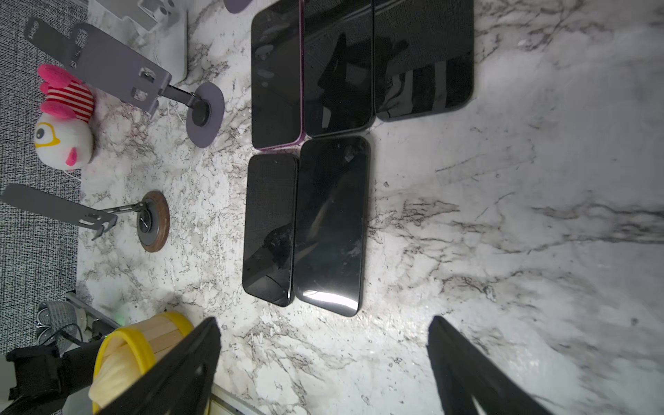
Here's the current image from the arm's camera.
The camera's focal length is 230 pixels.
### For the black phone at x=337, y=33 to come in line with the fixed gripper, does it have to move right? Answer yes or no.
No

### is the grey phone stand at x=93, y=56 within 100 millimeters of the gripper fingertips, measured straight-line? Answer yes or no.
No

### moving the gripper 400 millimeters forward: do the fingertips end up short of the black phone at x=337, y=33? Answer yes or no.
No

